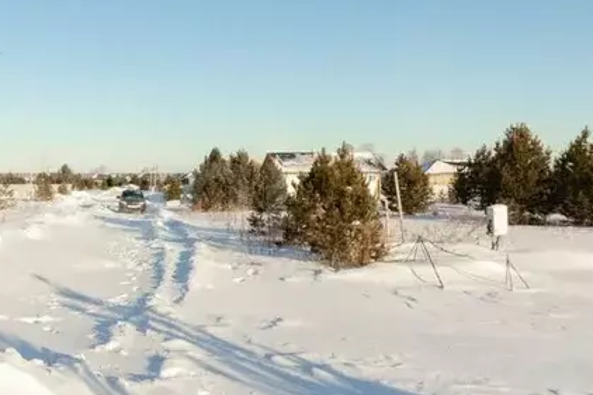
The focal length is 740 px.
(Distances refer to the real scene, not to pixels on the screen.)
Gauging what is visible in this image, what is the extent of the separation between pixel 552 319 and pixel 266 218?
12624 mm

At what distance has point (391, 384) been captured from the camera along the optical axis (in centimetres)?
783

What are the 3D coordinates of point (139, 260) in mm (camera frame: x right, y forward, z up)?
(-4127, 18950, -1679)

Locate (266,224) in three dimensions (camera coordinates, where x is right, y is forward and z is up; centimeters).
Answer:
(-104, 2320, -85)

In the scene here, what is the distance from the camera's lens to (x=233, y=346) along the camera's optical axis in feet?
30.5

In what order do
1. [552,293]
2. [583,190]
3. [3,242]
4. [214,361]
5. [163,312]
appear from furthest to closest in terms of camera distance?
[583,190] > [3,242] > [552,293] > [163,312] > [214,361]

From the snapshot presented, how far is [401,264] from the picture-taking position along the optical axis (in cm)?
1719

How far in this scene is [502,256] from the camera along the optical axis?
722 inches

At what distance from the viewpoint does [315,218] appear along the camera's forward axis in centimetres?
1781

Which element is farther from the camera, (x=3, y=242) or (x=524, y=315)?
(x=3, y=242)

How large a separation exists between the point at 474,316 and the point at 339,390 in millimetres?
5125

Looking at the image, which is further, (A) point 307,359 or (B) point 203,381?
(A) point 307,359

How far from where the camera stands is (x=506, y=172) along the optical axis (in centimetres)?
3253

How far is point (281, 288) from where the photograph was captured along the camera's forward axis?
1445 cm

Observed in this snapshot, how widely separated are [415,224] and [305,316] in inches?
746

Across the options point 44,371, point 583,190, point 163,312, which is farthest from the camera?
point 583,190

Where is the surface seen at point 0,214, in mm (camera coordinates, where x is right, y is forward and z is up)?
(-15091, 35589, -894)

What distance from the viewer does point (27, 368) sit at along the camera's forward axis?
21.2 feet

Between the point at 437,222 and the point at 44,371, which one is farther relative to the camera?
the point at 437,222

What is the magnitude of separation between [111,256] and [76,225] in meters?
11.4

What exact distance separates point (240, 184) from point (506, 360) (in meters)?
36.4

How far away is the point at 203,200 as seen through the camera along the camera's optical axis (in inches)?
1871

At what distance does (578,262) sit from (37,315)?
43.6ft
